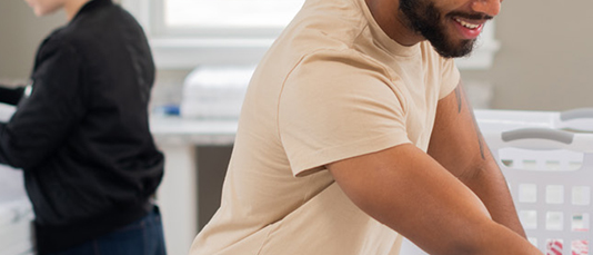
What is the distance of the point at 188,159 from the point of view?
351 centimetres

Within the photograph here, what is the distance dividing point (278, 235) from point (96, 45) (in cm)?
127

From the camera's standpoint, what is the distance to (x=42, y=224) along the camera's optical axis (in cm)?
271

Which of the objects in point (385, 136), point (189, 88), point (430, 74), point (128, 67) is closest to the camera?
point (385, 136)

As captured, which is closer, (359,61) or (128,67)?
(359,61)

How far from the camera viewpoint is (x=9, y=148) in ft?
8.31

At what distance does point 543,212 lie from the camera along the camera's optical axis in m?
1.78

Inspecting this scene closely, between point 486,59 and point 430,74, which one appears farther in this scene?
point 486,59

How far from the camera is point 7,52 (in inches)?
162

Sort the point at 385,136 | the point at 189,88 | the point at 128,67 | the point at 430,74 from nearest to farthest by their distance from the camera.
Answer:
1. the point at 385,136
2. the point at 430,74
3. the point at 128,67
4. the point at 189,88

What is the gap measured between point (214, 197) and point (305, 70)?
9.32 feet

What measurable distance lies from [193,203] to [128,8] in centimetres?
89

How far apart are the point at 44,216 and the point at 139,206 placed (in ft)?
0.70

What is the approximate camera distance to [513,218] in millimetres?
1593

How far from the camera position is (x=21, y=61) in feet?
13.5

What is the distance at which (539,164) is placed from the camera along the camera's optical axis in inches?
72.2

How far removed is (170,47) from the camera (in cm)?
410

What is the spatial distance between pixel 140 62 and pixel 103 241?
42cm

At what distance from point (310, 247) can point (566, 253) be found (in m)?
0.59

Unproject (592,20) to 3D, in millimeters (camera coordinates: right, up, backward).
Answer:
(1023, 369, -3867)

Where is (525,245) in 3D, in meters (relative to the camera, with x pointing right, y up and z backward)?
(0.25, -0.13, -1.20)

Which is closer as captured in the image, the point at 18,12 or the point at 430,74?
the point at 430,74

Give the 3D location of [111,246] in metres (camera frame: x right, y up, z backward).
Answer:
(-0.43, -0.27, -2.65)
